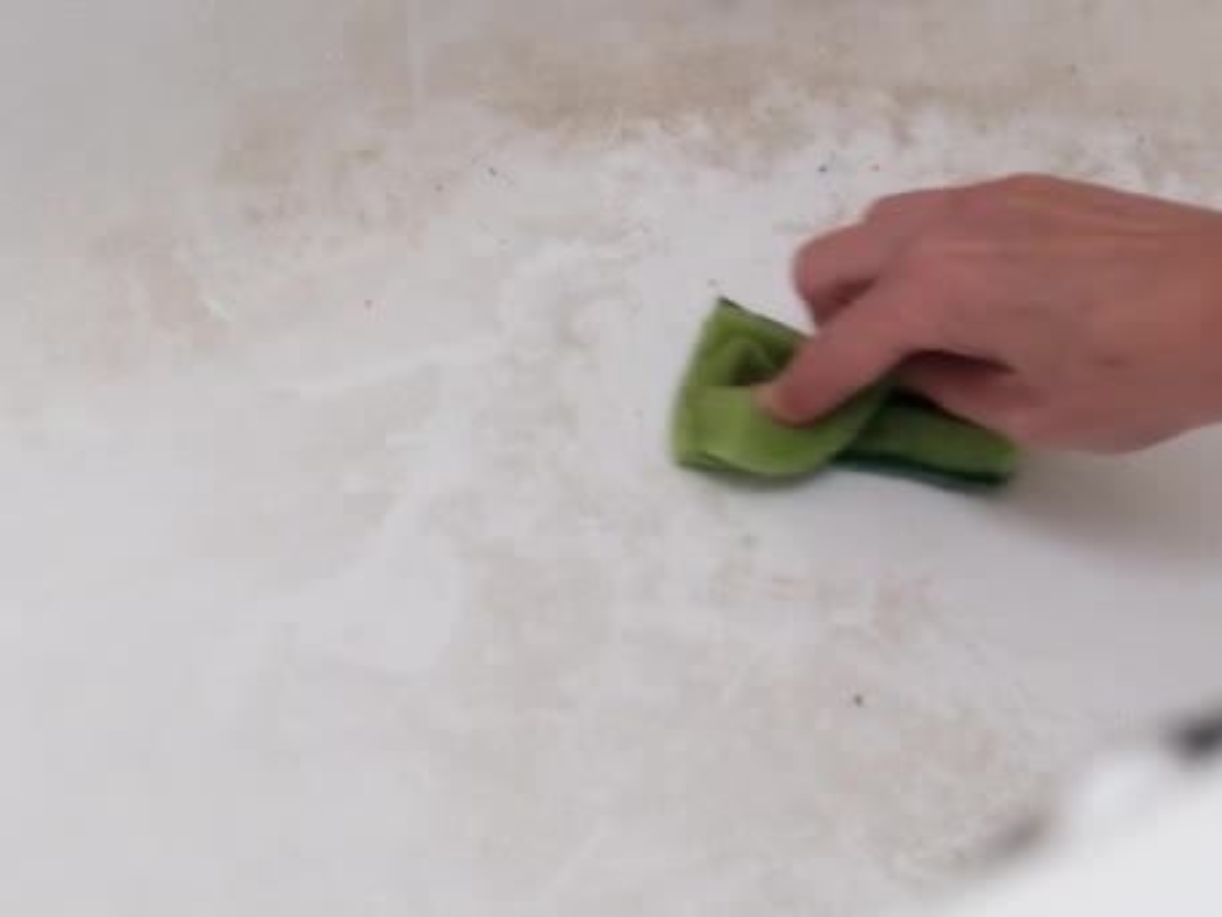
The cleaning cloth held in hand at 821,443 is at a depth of 83.4 cm.
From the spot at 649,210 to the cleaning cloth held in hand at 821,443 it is 13.7 cm.
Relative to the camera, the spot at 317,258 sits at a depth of 91.6 cm.
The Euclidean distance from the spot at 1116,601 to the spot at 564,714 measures 15.7 cm.
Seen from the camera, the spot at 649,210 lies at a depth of 93.8 cm.
